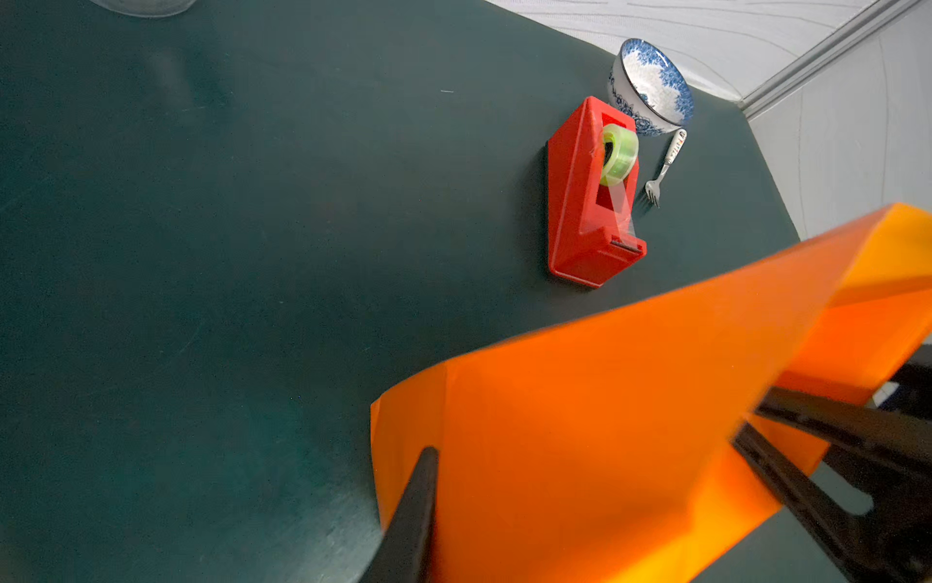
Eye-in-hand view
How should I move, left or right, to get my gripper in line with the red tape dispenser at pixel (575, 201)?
right
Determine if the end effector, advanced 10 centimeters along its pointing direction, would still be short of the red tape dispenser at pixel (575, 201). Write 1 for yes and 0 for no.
1
